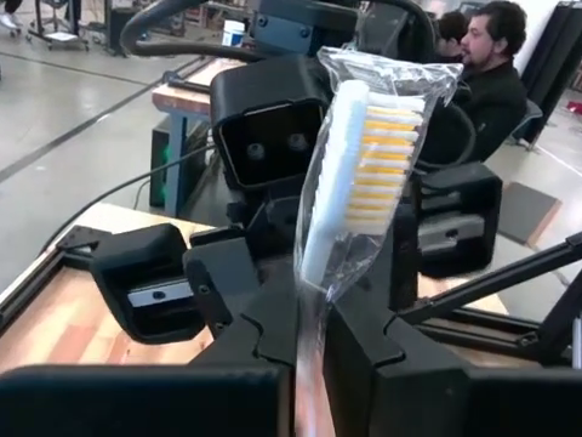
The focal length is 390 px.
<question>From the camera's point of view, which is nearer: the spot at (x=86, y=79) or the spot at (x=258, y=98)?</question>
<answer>The spot at (x=258, y=98)</answer>
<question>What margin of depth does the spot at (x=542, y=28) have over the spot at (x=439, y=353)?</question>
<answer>3.74 m</answer>
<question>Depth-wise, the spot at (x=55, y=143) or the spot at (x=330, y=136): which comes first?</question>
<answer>The spot at (x=330, y=136)</answer>
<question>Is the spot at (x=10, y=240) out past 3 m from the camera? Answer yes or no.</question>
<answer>No</answer>
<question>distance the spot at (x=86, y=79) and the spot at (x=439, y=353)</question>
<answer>4.75 m</answer>
